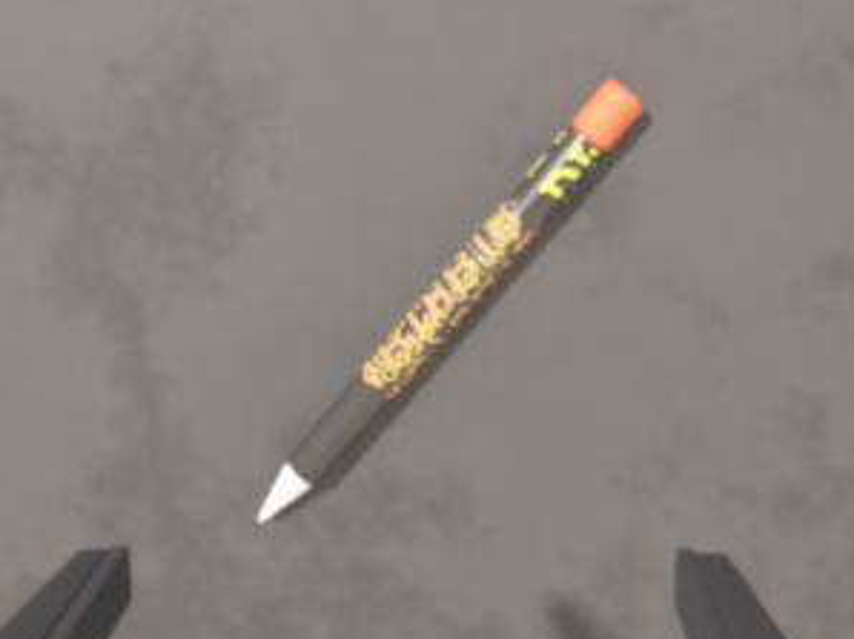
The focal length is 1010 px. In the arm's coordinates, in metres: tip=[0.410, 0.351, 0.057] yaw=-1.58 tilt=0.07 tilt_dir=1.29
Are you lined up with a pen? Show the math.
Pen: at (457, 290)
Going straight down, the gripper lands at: (473, 308)
Error right in the picture ~ -0.003 m
Error up in the picture ~ 0.008 m
Picture right, in the arm's axes = (cos(yaw), sin(yaw)) = (cos(-1.58), sin(-1.58)) = (-0.009, -1.000)
Picture up, in the arm's axes = (-sin(yaw), cos(yaw)) = (1.000, -0.009)
Move = error right * picture right + error up * picture up = -0.003 * (-0.009, -1.000) + 0.008 * (1.000, -0.009) = (0.008, 0.003) m
Target = tip + move = (0.410, 0.351) + (0.008, 0.003) = (0.418, 0.354) m
Length of the move = sqrt(0.008**2 + 0.003**2) = 0.009 m
Lined up (within 0.02 m)? 0.009 < 0.02, so yes
